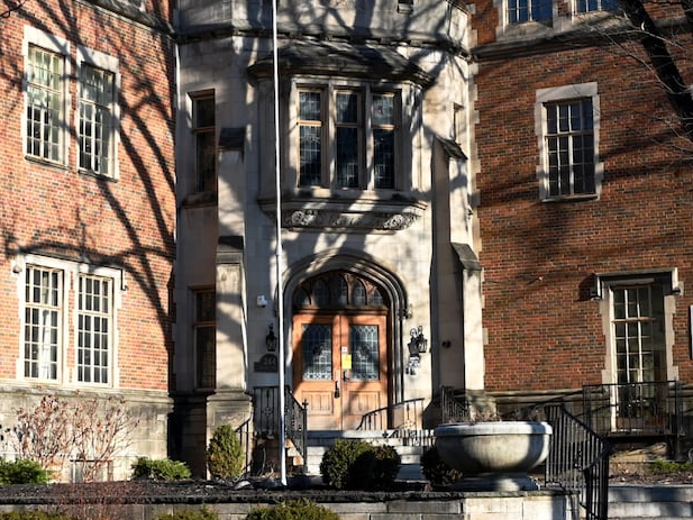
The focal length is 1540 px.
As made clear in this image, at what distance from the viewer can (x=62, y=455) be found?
25.2 meters

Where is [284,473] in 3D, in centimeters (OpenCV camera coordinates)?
(-95, 328, 2361)

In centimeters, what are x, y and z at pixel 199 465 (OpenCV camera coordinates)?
(-274, 382, 2850)

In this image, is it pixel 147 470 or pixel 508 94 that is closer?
pixel 147 470

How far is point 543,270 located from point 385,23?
5.69 meters

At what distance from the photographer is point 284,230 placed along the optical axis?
1124 inches

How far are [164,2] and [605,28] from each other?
8.55 m

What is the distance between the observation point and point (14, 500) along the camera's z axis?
57.5ft

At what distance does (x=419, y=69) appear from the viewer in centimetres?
2947

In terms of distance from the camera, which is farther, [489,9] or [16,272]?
[489,9]

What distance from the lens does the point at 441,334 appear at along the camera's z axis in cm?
2940

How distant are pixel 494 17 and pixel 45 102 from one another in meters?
9.83

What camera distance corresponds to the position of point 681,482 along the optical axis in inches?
796

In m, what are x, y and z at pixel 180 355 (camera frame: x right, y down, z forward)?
(-3.17, 1.82, 29.15)

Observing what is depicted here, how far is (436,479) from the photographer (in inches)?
686

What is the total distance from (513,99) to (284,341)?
7.07 m

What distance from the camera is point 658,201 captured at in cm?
2938

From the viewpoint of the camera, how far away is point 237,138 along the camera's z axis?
28.8 m

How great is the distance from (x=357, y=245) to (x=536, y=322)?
3.97m

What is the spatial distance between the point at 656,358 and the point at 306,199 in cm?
725
